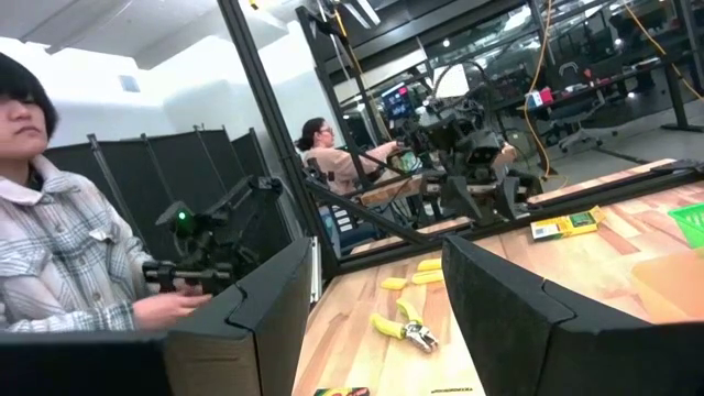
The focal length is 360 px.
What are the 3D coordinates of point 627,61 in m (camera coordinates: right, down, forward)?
(2.749, -1.373, 3.530)

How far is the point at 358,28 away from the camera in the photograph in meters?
4.227

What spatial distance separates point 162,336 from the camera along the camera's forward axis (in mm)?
36

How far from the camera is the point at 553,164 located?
12.376ft

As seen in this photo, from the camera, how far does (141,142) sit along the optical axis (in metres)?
2.629

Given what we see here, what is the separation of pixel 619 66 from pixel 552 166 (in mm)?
1163

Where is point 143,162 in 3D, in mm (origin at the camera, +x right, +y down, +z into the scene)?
(-1508, -266, 2585)

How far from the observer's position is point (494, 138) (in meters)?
0.564

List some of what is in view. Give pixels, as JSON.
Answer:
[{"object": "person", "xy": [55, 230]}]

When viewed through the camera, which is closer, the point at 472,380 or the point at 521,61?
the point at 472,380

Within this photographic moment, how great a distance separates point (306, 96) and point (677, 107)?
142.44 inches

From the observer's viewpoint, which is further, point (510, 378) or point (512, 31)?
point (512, 31)

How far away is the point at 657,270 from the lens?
340mm

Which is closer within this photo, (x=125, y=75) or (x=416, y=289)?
(x=416, y=289)

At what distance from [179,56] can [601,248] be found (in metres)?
4.189

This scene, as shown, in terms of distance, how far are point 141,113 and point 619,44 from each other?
4.824 metres

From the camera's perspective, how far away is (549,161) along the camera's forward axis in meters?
3.852

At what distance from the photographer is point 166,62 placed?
376.5 cm
